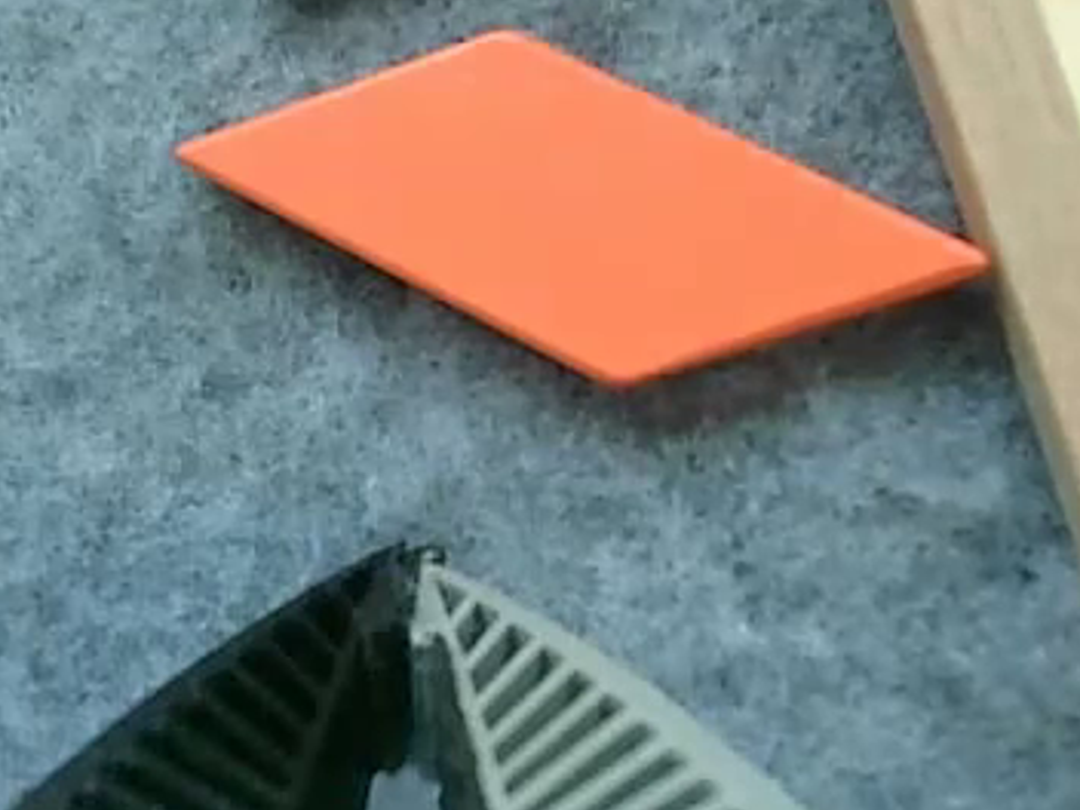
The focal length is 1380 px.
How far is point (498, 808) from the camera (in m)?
0.09
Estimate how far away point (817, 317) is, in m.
0.12
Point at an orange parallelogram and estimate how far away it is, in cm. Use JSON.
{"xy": [605, 225], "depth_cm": 12.3}
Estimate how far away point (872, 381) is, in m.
0.13
